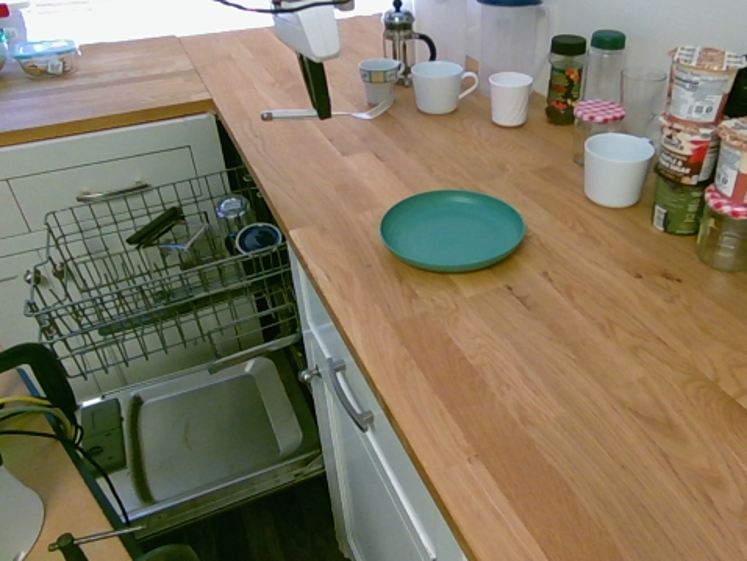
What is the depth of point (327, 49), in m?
0.76
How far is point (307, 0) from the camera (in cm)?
74.2
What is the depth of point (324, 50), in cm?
76.2
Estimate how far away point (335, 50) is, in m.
0.77
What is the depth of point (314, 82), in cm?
85.3
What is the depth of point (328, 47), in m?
0.76
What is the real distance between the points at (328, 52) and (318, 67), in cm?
8.5
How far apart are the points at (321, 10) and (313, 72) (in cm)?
11.5
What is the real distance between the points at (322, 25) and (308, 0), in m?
0.03
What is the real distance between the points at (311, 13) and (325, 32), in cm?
2.7
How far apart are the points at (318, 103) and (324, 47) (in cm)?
12.6
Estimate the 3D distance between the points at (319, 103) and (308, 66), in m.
0.06
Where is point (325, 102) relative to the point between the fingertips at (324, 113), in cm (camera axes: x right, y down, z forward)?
0.6, -1.2, -1.9
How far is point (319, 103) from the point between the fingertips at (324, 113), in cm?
2.4
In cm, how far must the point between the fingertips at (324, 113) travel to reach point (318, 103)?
2.6
